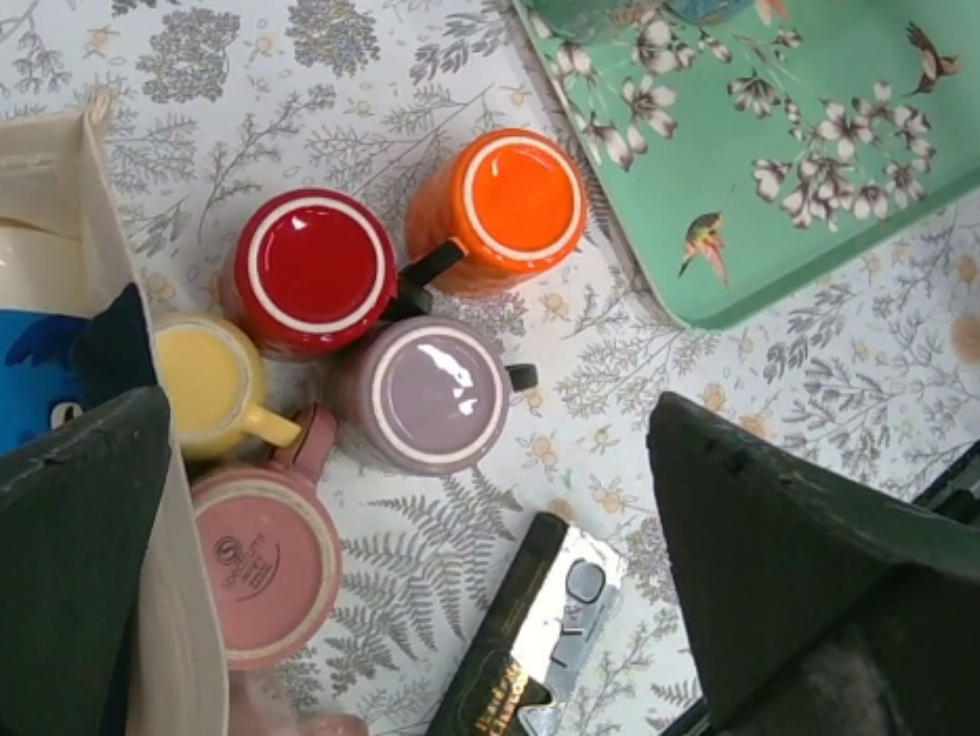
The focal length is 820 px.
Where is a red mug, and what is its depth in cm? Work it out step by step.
Location: (312, 266)
Edges: (289, 358), (367, 209)
Span in the image = sqrt((367 - 289)^2 + (358 - 209)^2) = 168 px
Actual span ≈ 8.7 cm
Distance = focal length * actual span / span in the image = 820 * 8.7 / 168 = 42.5 cm
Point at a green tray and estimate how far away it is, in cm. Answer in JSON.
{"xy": [978, 108], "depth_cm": 66.3}
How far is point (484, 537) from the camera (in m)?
0.507
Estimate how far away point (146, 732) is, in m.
0.270
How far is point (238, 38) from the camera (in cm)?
50.8
